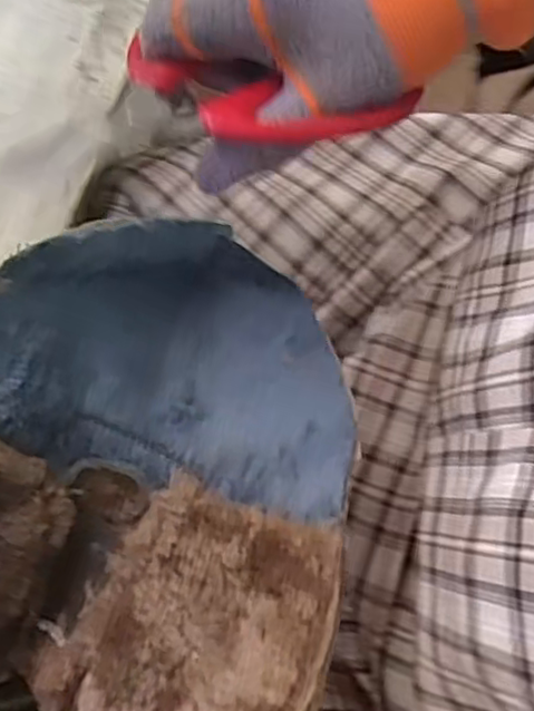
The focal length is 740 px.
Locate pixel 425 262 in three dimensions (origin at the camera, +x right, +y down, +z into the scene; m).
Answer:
(0.090, -0.053, 0.418)

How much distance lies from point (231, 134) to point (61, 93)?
21.9 centimetres

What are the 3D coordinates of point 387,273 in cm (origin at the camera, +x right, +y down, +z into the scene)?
(7.0, -4.8, 42.8)

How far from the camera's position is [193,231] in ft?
0.996

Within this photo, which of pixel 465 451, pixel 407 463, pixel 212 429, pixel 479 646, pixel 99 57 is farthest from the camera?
pixel 99 57

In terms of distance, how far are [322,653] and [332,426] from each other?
0.252 ft

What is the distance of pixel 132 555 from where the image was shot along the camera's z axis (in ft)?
0.956

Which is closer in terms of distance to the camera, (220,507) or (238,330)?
(220,507)

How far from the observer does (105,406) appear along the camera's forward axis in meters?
0.295

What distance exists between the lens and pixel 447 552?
10.21 inches

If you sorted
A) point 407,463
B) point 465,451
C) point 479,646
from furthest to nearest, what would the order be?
point 407,463 > point 465,451 > point 479,646

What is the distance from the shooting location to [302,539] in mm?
260

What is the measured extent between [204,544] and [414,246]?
0.736 ft

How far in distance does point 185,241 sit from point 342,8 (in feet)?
0.373

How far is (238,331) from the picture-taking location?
1.046 feet

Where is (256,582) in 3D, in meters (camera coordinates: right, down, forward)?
(-0.003, 0.075, 0.265)

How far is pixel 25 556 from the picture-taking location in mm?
296

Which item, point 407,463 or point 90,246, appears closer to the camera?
point 90,246

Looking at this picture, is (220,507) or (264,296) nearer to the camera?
(220,507)

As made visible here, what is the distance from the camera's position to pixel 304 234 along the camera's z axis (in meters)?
0.432

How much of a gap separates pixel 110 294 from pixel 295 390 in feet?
0.273

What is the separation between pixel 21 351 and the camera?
0.272m

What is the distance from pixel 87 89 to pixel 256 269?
7.14 inches
